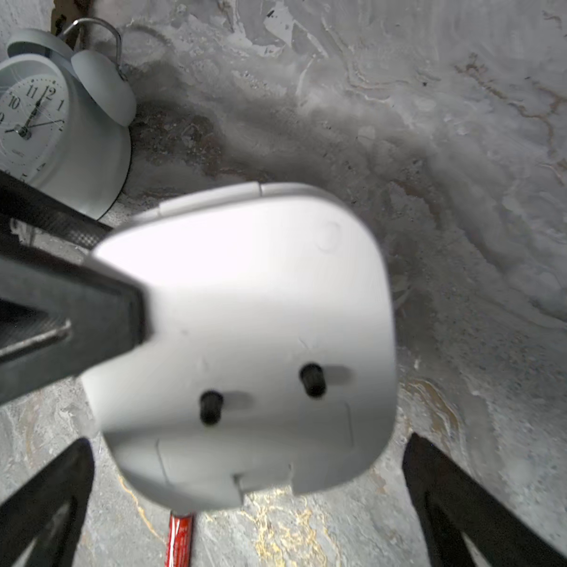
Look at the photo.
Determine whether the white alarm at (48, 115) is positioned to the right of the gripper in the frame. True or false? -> false
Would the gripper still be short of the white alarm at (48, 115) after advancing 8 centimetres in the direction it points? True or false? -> true
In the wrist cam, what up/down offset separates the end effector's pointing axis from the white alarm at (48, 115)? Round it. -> up: 8 centimetres
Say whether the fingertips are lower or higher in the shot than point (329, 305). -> lower
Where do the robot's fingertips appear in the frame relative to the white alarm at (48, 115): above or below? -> below
